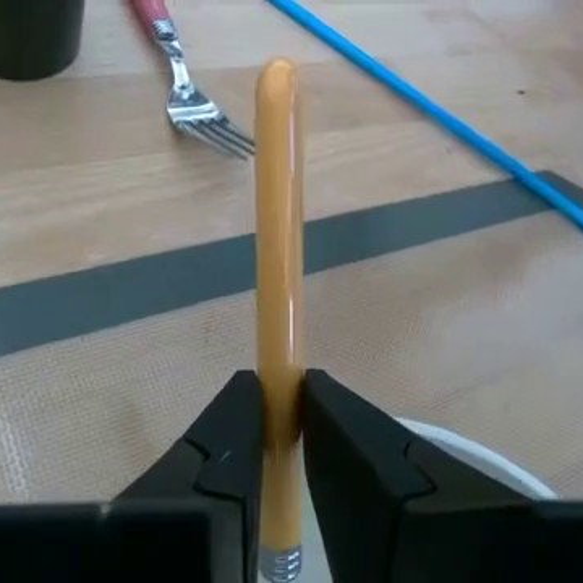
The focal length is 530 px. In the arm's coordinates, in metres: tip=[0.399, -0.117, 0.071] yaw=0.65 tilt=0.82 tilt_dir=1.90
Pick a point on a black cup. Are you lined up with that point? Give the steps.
Black cup: pixel (13, 38)
Spot straight below the gripper: (276, 388)
Error right in the picture ≈ -0.079 m
Error up in the picture ≈ 0.153 m
Picture right, in the arm's axes = (cos(yaw), sin(yaw)) = (cos(0.65), sin(0.65)) = (0.796, 0.605)
Picture up, in the arm's axes = (-sin(yaw), cos(yaw)) = (-0.605, 0.796)
Move = error right * picture right + error up * picture up = -0.079 * (0.796, 0.605) + 0.153 * (-0.605, 0.796) = (-0.155, 0.074) m
Goal = tip + move = (0.399, -0.117) + (-0.155, 0.074) = (0.244, -0.043) m
Length of the move = sqrt((-0.155)^2 + 0.074^2) = 0.172 m
Lined up (within 0.02 m)? 0.172 >= 0.02, so no
